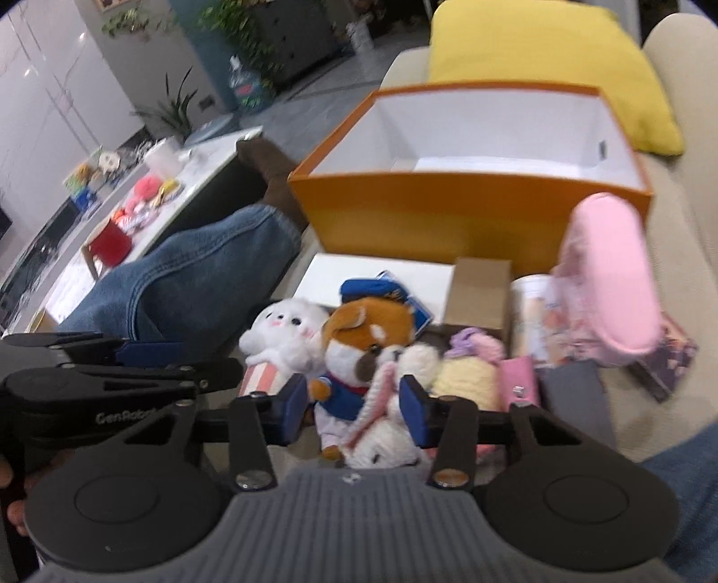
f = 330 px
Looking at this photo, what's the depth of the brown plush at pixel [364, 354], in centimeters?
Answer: 21 cm.
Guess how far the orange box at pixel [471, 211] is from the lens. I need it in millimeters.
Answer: 228 mm.
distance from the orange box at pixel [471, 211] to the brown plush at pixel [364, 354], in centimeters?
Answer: 13 cm.
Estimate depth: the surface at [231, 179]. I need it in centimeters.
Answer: 79 cm.
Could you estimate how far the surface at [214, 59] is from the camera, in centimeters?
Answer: 202 cm.
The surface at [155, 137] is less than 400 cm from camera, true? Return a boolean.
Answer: True
